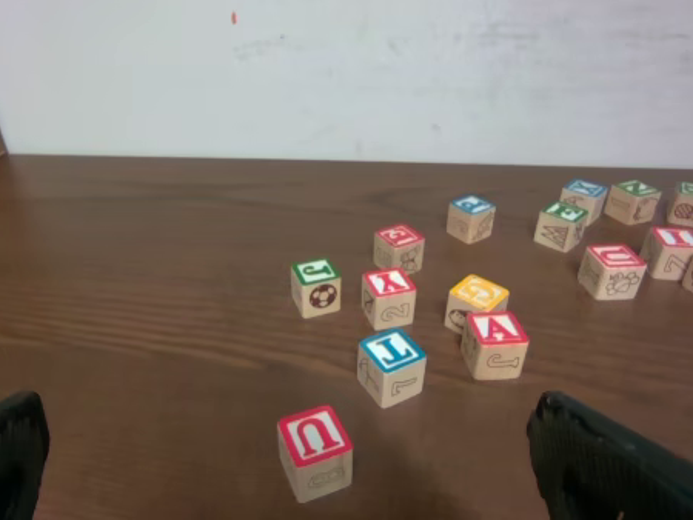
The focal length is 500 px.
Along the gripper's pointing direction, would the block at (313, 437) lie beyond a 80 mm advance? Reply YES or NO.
YES

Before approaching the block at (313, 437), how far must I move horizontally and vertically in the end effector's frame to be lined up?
right 15 mm, down 125 mm

